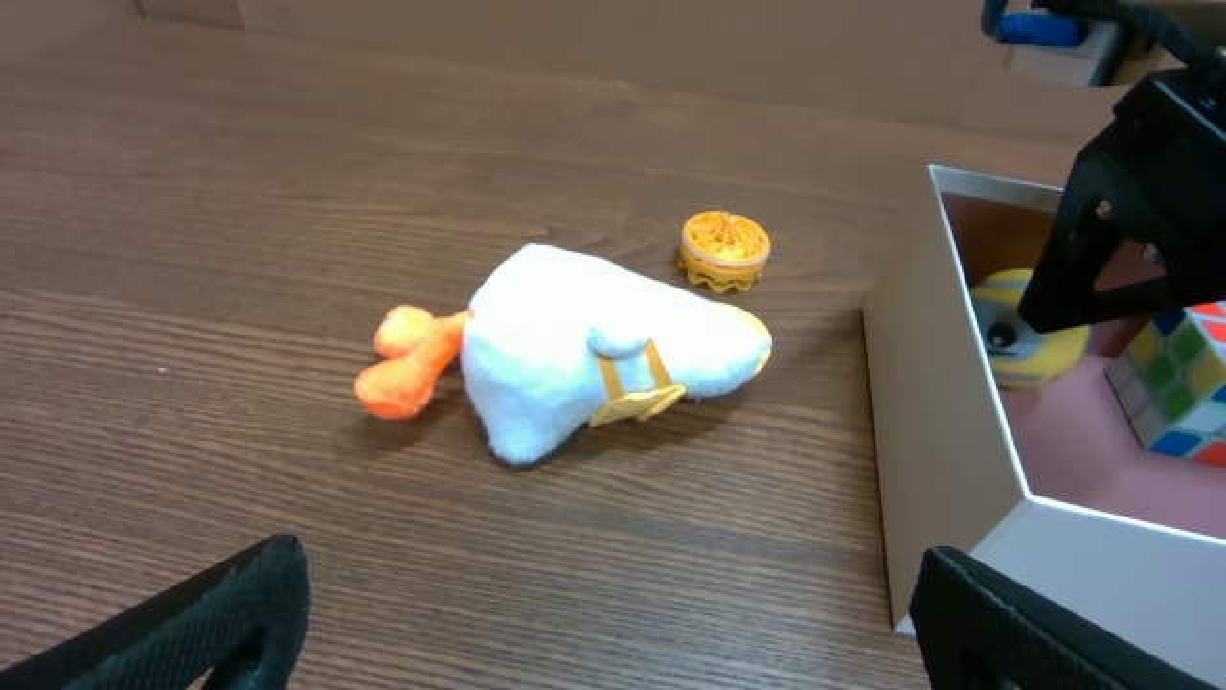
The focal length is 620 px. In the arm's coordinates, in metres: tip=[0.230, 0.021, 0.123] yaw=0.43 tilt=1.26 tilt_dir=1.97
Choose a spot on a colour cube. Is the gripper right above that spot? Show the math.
Colour cube: at (1169, 372)
Going straight down, the gripper lands: below the image
Error right in the image ≈ 0.273 m
Error up in the image ≈ 0.156 m
Image right, in the arm's axes = (cos(yaw), sin(yaw)) = (cos(0.43), sin(0.43)) = (0.909, 0.417)
Image up, in the arm's axes = (-sin(yaw), cos(yaw)) = (-0.417, 0.909)
Move = error right · image right + error up · image up = 0.273 · (0.909, 0.417) + 0.156 · (-0.417, 0.909) = (0.183, 0.256) m
New position = tip + move = (0.230, 0.021) + (0.183, 0.256) = (0.413, 0.277) m
Distance to move = √(0.183² + 0.256²) = 0.315 m
Lined up (within 0.02 m)? 0.315 ≥ 0.02, so no
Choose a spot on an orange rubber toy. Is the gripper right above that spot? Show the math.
Orange rubber toy: at (418, 338)
Going straight down, the gripper lands: below the image
Error right in the image ≈ -0.071 m
Error up in the image ≈ 0.139 m
Image right, in the arm's axes = (cos(yaw), sin(yaw)) = (cos(0.43), sin(0.43)) = (0.909, 0.417)
Image up, in the arm's axes = (-sin(yaw), cos(yaw)) = (-0.417, 0.909)
Move = error right · image right + error up · image up = -0.071 · (0.909, 0.417) + 0.139 · (-0.417, 0.909) = (-0.123, 0.097) m
New position = tip + move = (0.230, 0.021) + (-0.123, 0.097) = (0.107, 0.118) m
Distance to move = √((-0.123)² + 0.097²) = 0.157 m
Lined up (within 0.02 m)? 0.157 ≥ 0.02, so no
